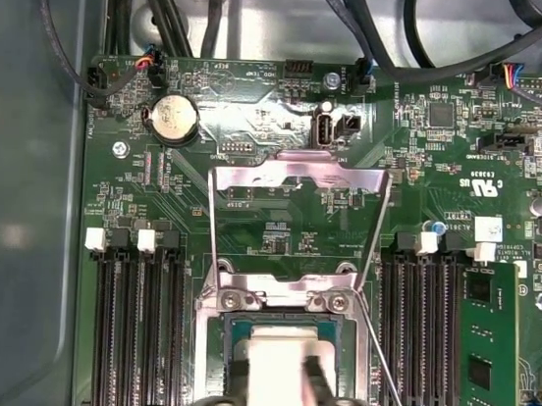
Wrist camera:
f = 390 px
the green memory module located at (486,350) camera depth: 16 cm.
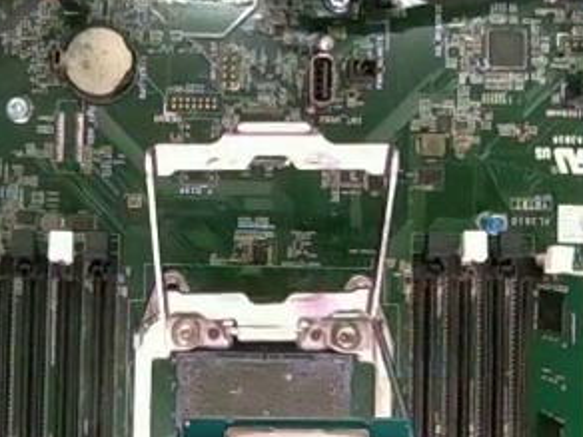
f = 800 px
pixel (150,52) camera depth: 23 cm.
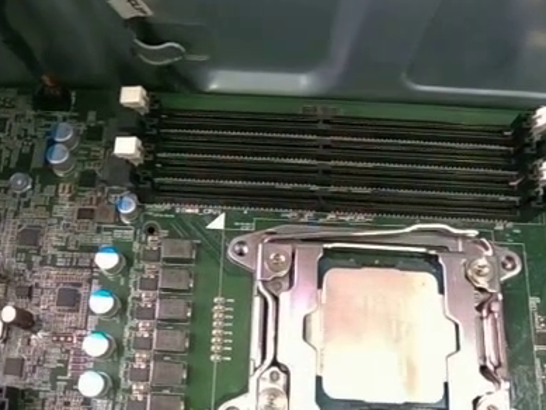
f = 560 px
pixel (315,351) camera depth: 18 cm.
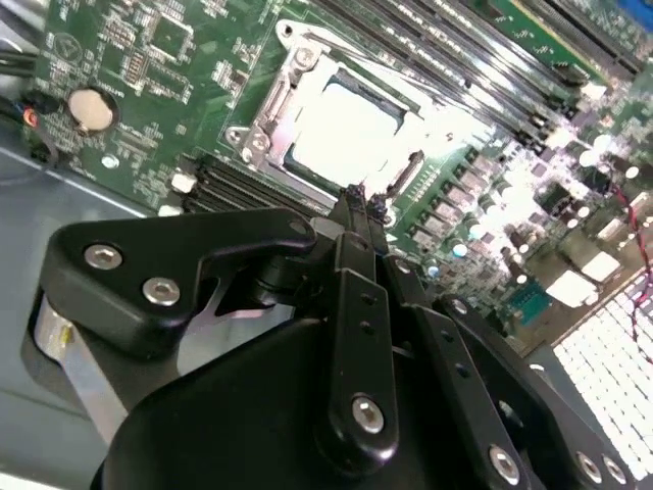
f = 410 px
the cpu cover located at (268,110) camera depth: 19 cm.
